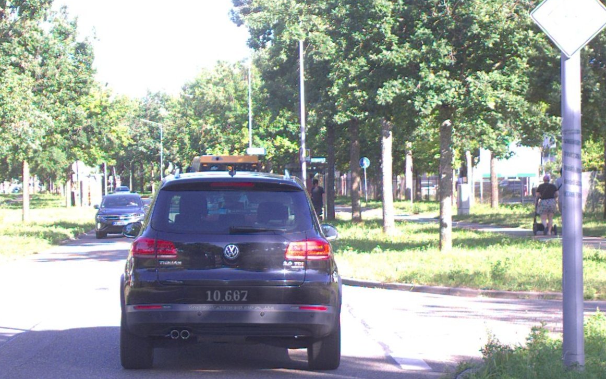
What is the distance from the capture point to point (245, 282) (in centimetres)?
1380

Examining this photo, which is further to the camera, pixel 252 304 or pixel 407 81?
pixel 407 81

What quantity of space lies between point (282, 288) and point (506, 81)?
66.1ft

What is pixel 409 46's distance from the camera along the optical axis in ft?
113

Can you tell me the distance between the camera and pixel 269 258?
546 inches

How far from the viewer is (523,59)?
117ft

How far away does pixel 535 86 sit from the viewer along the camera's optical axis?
3387 centimetres

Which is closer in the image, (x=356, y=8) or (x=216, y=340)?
(x=216, y=340)

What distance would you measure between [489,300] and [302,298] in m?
11.5

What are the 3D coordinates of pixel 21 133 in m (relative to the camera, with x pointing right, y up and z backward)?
(-10.33, 2.03, -65.51)

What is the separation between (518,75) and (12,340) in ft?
57.9

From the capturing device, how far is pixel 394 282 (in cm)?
2845

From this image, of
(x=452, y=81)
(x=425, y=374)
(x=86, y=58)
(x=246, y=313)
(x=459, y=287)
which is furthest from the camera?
(x=86, y=58)

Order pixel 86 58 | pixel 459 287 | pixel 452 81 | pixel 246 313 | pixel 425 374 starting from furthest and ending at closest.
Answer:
pixel 86 58
pixel 452 81
pixel 459 287
pixel 425 374
pixel 246 313

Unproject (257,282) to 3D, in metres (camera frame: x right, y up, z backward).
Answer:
(-0.35, -0.71, -13.80)

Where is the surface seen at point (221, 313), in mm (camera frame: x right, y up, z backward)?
(-631, -956, -13877)

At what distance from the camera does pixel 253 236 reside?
45.4ft

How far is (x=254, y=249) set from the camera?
1392 centimetres

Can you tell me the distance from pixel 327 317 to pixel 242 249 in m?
0.86

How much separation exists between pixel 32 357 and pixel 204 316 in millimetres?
2761

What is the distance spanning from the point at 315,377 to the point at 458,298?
36.4 ft

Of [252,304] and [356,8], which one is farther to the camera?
[356,8]

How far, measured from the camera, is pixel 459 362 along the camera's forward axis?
1595 centimetres
